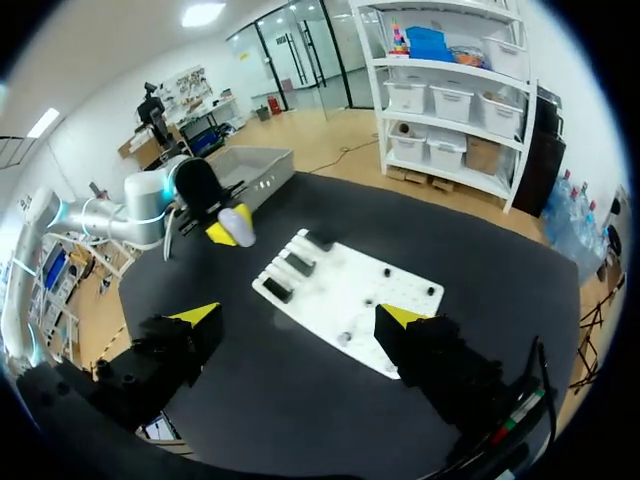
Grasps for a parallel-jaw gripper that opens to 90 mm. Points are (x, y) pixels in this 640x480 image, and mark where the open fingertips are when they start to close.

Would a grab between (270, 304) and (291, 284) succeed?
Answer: Yes

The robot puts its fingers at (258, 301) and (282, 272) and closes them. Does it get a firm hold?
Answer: Yes

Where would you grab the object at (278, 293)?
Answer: [[272, 303], [287, 284]]

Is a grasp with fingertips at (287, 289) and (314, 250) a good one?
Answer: No

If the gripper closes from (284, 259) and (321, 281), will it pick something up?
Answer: Yes

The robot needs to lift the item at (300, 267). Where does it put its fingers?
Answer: [[295, 277], [309, 259]]

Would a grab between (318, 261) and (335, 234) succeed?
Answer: Yes

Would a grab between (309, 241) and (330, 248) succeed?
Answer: No

